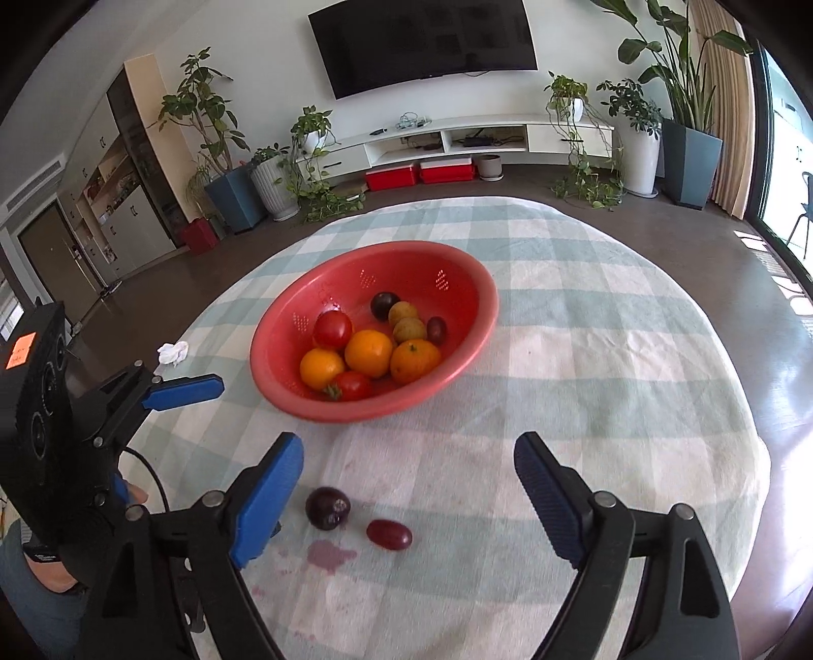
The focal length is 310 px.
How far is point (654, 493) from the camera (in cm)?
13.4
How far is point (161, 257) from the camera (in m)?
2.64
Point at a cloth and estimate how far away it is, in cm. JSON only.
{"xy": [602, 358], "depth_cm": 21.3}
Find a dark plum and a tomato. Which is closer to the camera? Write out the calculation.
Dark plum: pixel (325, 505), depth ≈ 16.8 cm
Tomato: pixel (334, 326), depth ≈ 23.3 cm
Depths: 16.8 < 23.3
Answer: dark plum
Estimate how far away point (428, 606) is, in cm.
13.1
